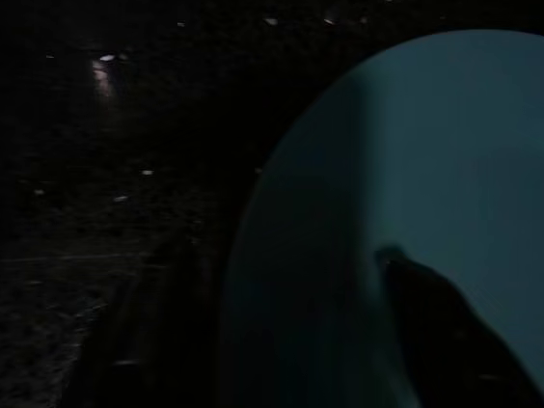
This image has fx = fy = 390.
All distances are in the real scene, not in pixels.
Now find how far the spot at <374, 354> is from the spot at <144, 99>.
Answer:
~9.8 centimetres
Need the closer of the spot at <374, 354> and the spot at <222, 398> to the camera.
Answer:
the spot at <222, 398>
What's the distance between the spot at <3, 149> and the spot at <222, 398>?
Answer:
~8.8 centimetres
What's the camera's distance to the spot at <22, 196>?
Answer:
~10.4 centimetres
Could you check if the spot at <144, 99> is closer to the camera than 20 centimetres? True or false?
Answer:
true
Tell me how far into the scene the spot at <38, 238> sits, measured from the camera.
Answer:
~10.2 centimetres
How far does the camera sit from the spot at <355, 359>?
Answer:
~10.0 centimetres
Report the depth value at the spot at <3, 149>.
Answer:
~10.6 centimetres
